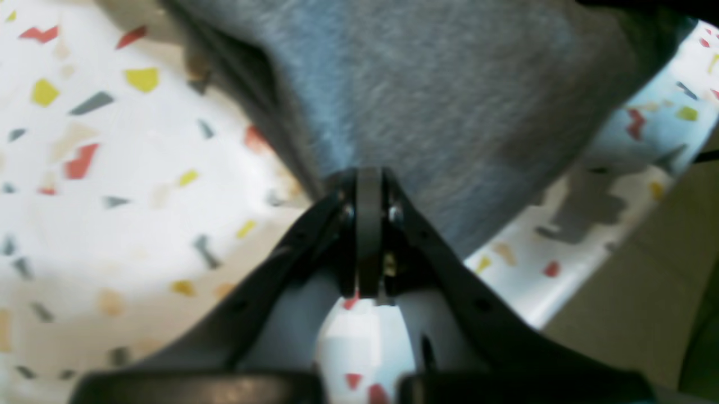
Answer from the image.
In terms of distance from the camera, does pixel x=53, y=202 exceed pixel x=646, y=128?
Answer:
No
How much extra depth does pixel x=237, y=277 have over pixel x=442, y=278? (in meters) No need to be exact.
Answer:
About 0.05 meters
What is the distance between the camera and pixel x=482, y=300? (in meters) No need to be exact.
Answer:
About 0.07 meters
